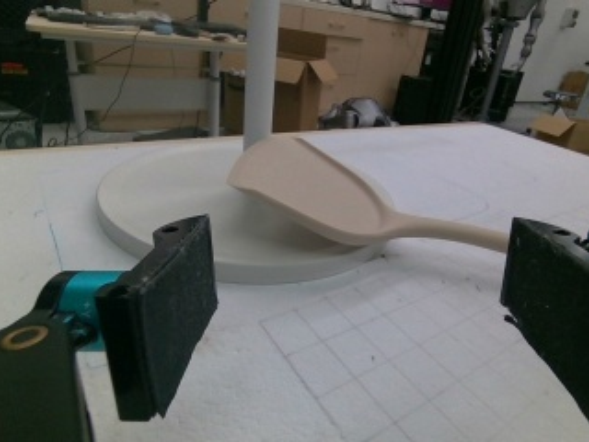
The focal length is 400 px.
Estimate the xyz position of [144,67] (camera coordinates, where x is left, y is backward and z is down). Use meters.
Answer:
(0.804, -2.199, -0.828)

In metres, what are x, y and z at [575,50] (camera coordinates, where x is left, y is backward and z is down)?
(-3.026, -4.088, -1.839)

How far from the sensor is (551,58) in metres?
4.193

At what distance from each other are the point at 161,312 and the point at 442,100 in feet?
5.158

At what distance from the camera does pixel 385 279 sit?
0.760 ft

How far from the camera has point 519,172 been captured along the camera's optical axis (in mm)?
448

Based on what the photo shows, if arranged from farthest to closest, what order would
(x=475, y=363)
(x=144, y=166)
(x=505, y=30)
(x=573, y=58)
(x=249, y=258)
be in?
1. (x=573, y=58)
2. (x=505, y=30)
3. (x=144, y=166)
4. (x=249, y=258)
5. (x=475, y=363)

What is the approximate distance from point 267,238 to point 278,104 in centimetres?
222.9

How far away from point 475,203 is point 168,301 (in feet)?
1.085

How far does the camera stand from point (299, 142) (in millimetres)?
284

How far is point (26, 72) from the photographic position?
223.8cm

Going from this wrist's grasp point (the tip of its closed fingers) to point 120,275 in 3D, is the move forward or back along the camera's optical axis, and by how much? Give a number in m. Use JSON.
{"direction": "back", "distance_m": 0.036}

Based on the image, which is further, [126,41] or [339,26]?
[339,26]

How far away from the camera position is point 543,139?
2.595 meters

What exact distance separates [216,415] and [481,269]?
186 millimetres

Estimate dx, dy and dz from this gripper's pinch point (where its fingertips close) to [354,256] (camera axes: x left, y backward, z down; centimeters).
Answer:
(-1.9, -12.5, 1.4)

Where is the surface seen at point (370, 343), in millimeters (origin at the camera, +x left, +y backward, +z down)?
(-36, -184, 57)

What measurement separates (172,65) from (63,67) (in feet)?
1.862

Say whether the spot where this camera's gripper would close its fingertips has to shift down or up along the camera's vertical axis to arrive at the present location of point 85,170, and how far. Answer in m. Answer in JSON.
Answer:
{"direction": "up", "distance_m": 0.048}

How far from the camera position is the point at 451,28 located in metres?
1.371

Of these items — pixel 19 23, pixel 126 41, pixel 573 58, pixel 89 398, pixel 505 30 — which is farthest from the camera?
pixel 573 58

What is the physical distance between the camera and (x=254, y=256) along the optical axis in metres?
0.220

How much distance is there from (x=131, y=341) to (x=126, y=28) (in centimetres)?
158.6

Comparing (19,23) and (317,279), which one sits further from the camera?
(19,23)

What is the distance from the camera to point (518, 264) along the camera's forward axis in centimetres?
9.7

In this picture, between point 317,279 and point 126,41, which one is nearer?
point 317,279

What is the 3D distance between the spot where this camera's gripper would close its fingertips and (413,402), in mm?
85
